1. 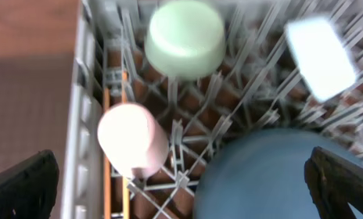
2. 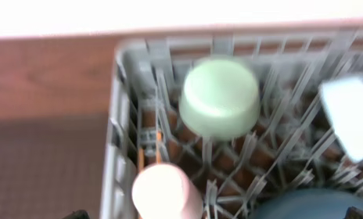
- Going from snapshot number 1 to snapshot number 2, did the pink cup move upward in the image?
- No
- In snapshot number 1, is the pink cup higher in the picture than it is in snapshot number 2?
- Yes
